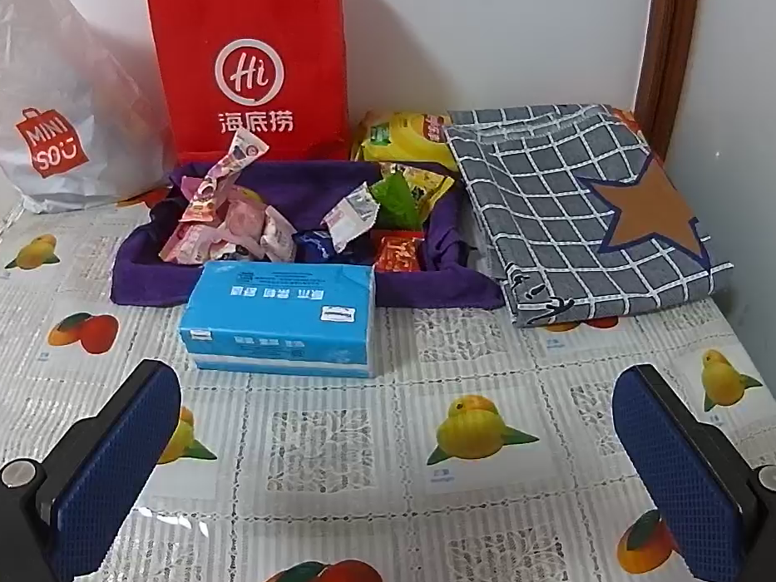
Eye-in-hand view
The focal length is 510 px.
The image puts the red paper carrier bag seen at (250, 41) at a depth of 21 in.
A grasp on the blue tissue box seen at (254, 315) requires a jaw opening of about 4 in.
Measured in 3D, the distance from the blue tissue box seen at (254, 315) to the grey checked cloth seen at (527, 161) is 16 in.
